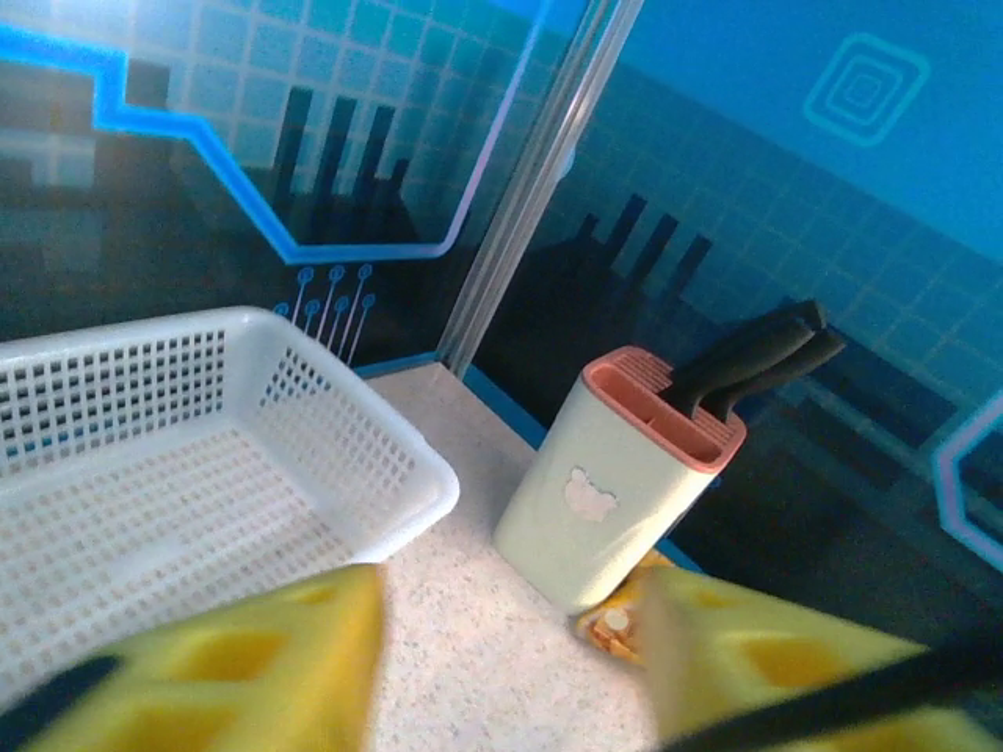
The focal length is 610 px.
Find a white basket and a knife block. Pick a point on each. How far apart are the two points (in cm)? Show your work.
White basket: at (196, 462), depth ≈ 50.4 cm
Knife block: at (621, 466), depth ≈ 47.3 cm
Gap in the image plane ≈ 34.6 cm
Depth gap = 50.4 - 47.3 = 3.1 cm
Distance = sqrt(gap in the image plane^2 + depth gap^2) = sqrt(34.6^2 + 3.1^2) = 34.7 cm
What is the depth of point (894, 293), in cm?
53.3
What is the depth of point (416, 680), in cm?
44.1
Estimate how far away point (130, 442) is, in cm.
48.1
